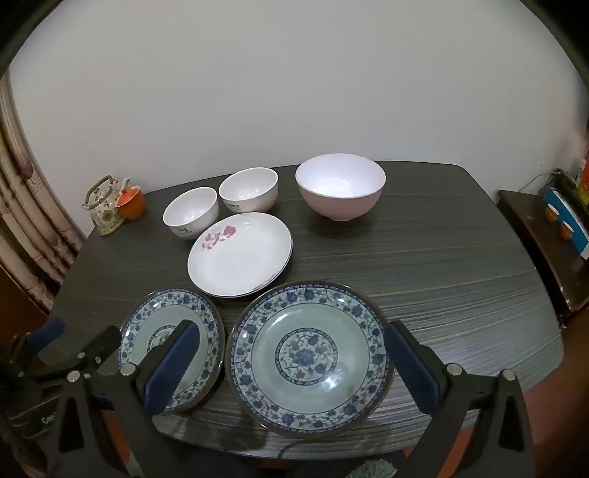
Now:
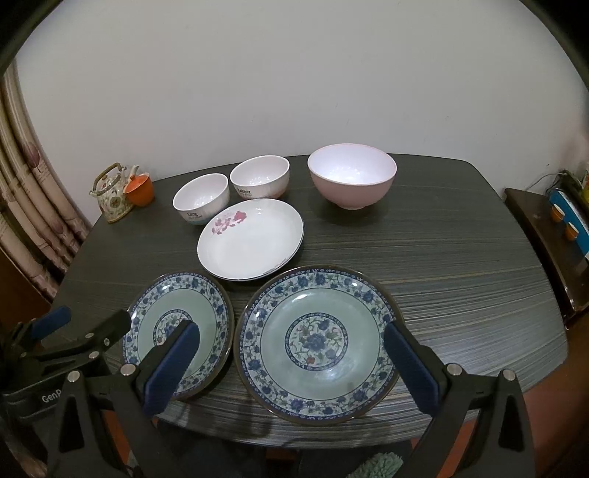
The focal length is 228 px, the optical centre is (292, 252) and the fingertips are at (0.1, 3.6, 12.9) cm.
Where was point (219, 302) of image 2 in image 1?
[210, 318]
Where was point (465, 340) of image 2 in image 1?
[456, 350]
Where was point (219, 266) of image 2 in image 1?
[209, 282]
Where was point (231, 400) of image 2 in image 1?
[224, 414]
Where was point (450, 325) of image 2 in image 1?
[440, 336]
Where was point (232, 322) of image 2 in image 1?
[222, 338]
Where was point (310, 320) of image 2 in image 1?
[300, 335]
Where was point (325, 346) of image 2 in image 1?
[314, 361]
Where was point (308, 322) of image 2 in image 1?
[298, 337]
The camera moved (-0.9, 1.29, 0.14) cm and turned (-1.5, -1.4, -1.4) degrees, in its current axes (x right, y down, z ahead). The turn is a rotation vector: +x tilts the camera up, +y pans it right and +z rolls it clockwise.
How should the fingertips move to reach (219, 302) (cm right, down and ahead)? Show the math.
In image 1: (210, 318)
Lens distortion: small
Without the rotation = (210, 318) rotated by (1.5, 1.4, 1.4) degrees = (215, 309)
Parallax in y = 309 − 302 = 7 px, too small to triangulate
Depth ≈ 28.2 cm
Right of the camera ≈ -9.6 cm
Down from the camera ≈ 6.5 cm
Offset = (right, down, depth) − fingertips = (-9.6, 6.5, 28.2) − (0.1, 3.6, 12.9) = (-9.7, 2.9, 15.3) cm
Is that point where the fingertips would close? no
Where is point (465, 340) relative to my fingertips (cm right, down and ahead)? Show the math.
In image 1: (456, 350)
Lens distortion: too large to triangulate
Depth ≈ 21.2 cm
Right of the camera ≈ 22.1 cm
Down from the camera ≈ 11.3 cm
Offset = (right, down, depth) − fingertips = (22.1, 11.3, 21.2) − (0.1, 3.6, 12.9) = (22.0, 7.7, 8.3) cm
Is that point where the fingertips would close? no
